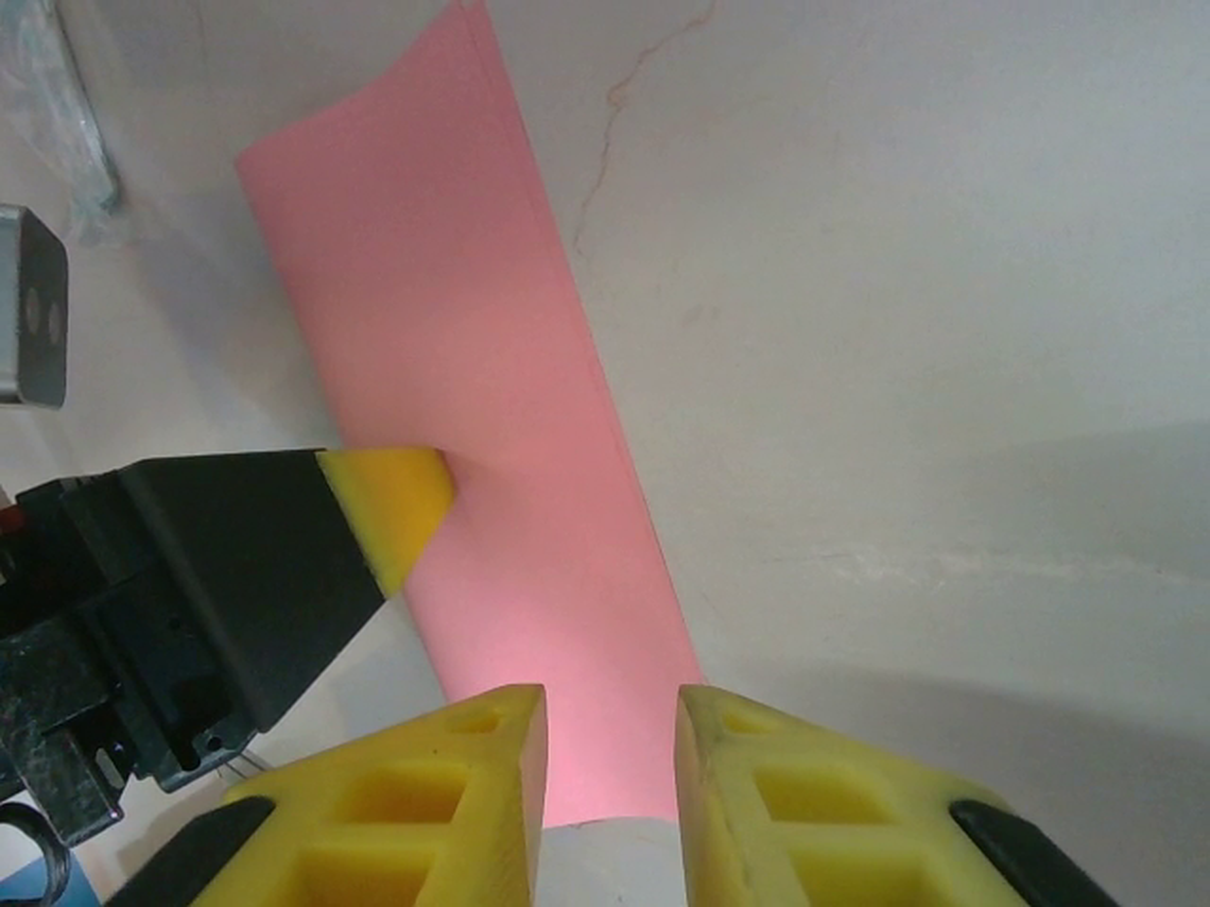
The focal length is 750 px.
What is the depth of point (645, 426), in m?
0.150
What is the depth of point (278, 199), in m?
0.221
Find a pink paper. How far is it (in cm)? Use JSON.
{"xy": [401, 206], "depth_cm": 18.0}
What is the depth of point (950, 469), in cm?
10.9
